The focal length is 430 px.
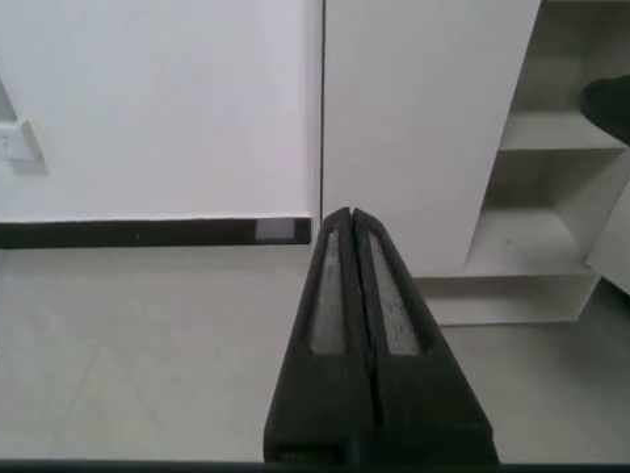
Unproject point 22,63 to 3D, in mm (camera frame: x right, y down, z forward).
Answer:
(-448, -265, 653)

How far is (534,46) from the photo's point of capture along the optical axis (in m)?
0.666

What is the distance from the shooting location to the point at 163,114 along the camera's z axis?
709mm

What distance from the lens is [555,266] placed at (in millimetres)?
649

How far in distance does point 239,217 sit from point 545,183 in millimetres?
575

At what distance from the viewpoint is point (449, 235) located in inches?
23.47

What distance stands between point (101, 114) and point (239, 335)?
0.428m

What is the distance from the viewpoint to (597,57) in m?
0.635

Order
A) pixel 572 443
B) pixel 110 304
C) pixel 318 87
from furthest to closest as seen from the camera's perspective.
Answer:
pixel 110 304 → pixel 572 443 → pixel 318 87

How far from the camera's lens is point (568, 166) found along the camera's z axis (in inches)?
27.90

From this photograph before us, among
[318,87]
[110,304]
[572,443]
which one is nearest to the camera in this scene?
[318,87]

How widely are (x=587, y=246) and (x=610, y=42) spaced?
29.7 centimetres

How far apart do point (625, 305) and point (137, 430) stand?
84.1cm

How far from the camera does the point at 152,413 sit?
0.601 meters

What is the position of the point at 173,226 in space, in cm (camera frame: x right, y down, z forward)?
(-27.2, -1.9, 82.3)

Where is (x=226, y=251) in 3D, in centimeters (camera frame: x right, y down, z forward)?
(-17.4, 2.9, 83.9)

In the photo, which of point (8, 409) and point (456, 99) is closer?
point (456, 99)

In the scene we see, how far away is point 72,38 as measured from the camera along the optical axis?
0.637m

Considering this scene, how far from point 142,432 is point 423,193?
0.498 metres

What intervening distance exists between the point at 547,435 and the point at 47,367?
747 millimetres

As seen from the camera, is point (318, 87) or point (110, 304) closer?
point (318, 87)

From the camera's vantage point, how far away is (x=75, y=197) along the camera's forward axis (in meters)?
0.787
